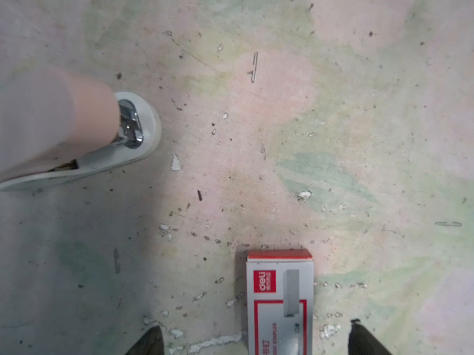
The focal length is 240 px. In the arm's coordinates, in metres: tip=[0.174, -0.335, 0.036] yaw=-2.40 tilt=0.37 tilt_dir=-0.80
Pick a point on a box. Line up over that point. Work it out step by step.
Box: at (279, 312)
Going straight down, the gripper lands at: (252, 312)
Gap right in the image: about 0.012 m
Gap up in the image: about 0.000 m
Image right, in the arm's axes = (cos(yaw), sin(yaw)) = (cos(-2.40), sin(-2.40)) = (-0.737, -0.675)
Image up, in the arm's axes = (-sin(yaw), cos(yaw)) = (0.675, -0.737)
Move = gap right * image right + gap up * image up = 0.012 * (-0.737, -0.675) + 0.000 * (0.675, -0.737) = (-0.009, -0.008) m
Target = tip + move = (0.174, -0.335) + (-0.009, -0.008) = (0.165, -0.343) m
Length of the move = sqrt((-0.009)^2 + (-0.008)^2) = 0.012 m
Already lined up (within 0.02 m)? 0.012 < 0.02, so yes
